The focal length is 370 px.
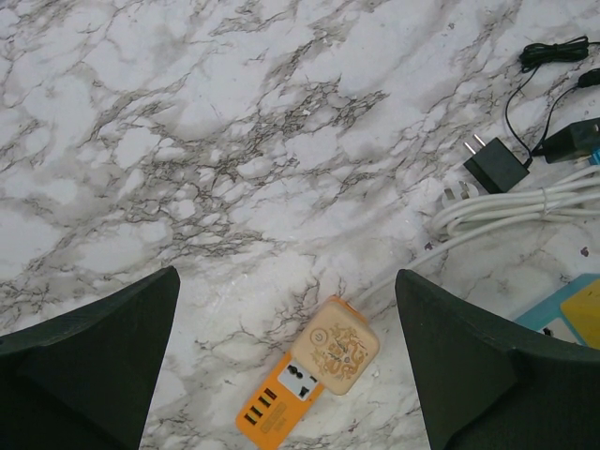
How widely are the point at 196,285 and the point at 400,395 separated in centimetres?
24.3

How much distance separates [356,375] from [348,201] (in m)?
0.180

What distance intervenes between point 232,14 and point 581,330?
0.487 metres

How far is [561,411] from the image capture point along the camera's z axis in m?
0.057

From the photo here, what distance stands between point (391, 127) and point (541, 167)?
0.160 meters

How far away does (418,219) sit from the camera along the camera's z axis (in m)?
0.385

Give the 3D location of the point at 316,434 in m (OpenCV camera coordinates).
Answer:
(0.014, 0.210, 0.375)

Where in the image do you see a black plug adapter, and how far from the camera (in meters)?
(495, 166), 0.357 meters

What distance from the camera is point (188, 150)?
418mm

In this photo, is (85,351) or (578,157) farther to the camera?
(578,157)

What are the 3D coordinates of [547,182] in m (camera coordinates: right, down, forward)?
(0.253, -0.049, 0.375)

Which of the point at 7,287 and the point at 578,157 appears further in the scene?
the point at 7,287

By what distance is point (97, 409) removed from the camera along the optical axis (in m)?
0.091

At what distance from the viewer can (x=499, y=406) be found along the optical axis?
7.2 cm

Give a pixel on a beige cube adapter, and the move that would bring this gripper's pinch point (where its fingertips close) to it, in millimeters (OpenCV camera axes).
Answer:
(335, 345), offset (32, 74, 144)

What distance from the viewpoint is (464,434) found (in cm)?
8.7

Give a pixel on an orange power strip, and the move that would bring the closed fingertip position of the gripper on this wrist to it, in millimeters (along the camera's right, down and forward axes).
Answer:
[270, 414], offset (-25, 159, 202)

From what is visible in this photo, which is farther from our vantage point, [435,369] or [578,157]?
[578,157]

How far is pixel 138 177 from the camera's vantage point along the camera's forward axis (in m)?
0.421

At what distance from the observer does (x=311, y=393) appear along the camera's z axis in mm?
350

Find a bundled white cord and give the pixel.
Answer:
(506, 208)
